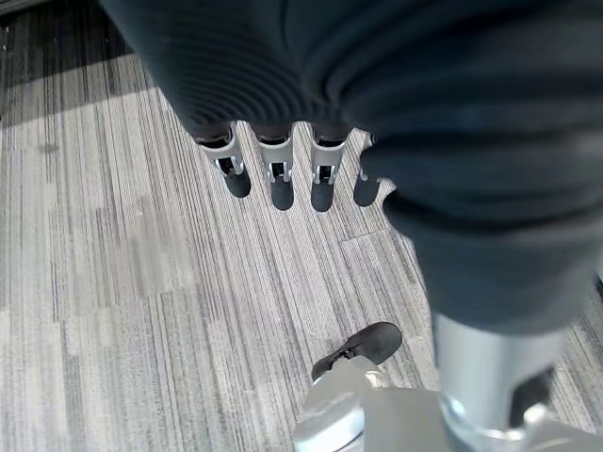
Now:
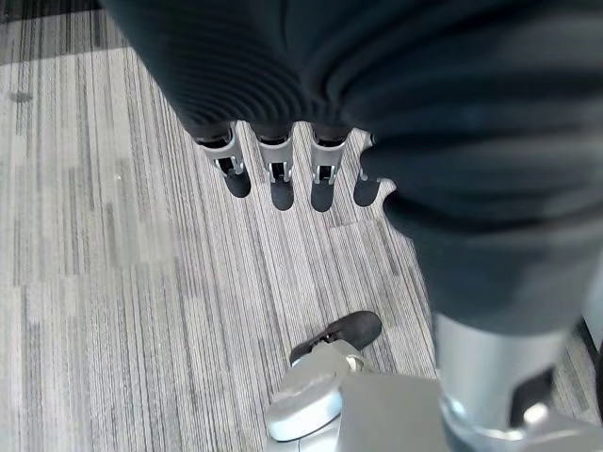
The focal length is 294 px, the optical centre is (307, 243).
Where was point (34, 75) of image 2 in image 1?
[58, 127]
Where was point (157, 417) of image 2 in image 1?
[190, 438]
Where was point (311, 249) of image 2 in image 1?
[325, 264]
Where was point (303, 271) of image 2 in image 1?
[318, 287]
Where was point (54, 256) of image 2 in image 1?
[87, 291]
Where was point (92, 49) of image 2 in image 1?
[108, 97]
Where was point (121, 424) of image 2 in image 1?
[156, 446]
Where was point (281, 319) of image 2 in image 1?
[300, 336]
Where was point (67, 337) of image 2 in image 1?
[103, 366]
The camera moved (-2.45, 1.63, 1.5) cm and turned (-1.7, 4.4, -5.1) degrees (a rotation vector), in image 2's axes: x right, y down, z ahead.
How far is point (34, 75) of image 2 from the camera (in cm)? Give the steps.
Same point in image 1: (58, 127)
Lens distortion: small
With the camera's turn undone = (58, 127) rotated by (1.7, -4.4, 5.1) degrees = (26, 83)
Parallax in x = 26 − 34 = -8 px, too small to triangulate
Depth ≈ 71.6 cm
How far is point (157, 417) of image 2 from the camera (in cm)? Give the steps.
Same point in image 1: (190, 438)
Lens distortion: small
With the camera's turn undone = (190, 438) rotated by (1.7, -4.4, 5.1) degrees = (148, 420)
Parallax in x = 148 − 157 = -9 px, too small to triangulate
Depth ≈ 53.8 cm
